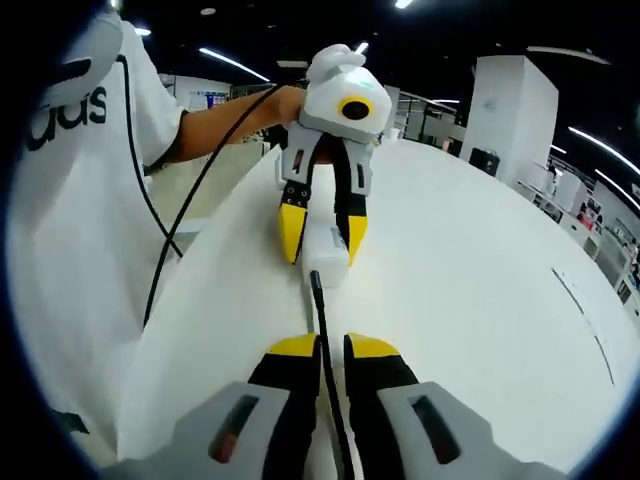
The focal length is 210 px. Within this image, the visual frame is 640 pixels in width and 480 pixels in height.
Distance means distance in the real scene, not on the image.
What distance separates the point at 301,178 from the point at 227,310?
12.3 cm

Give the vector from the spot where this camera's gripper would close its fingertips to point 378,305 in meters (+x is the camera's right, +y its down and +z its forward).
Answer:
(0.026, -0.006, 0.034)

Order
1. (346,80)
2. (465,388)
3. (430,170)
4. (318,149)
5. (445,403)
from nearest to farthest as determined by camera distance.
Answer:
1. (445,403)
2. (465,388)
3. (346,80)
4. (318,149)
5. (430,170)

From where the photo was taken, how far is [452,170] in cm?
75.3

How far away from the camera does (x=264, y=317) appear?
0.140 metres

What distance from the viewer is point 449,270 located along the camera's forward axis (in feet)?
0.679

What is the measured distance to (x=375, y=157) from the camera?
0.661 metres

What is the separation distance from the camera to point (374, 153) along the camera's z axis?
0.721 meters

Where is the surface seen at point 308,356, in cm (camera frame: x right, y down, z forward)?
(-1.0, 5.0, 8.4)

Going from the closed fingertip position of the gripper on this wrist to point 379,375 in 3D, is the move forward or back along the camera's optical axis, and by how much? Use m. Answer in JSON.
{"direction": "back", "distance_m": 0.059}

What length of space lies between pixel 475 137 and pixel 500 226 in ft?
10.214

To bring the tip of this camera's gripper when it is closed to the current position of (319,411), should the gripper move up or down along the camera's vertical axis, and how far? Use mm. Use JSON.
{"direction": "down", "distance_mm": 39}

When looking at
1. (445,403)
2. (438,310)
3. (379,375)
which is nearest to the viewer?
(445,403)

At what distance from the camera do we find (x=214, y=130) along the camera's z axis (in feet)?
0.787

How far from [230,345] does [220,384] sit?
0.029m

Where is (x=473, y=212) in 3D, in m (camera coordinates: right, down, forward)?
(0.299, -0.066, 0.371)

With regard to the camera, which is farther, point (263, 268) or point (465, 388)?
point (263, 268)

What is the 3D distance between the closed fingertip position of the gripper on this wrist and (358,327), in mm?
18

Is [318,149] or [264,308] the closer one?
[264,308]

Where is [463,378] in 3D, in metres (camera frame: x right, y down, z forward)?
(0.094, 0.097, 0.106)

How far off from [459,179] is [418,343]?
0.701 m

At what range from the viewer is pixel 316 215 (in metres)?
0.272

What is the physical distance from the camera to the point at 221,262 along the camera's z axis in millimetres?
180

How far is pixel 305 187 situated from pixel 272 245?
0.073 meters

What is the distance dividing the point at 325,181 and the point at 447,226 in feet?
0.767

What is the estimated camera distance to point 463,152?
266.3cm

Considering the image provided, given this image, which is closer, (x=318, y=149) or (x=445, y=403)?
(x=445, y=403)
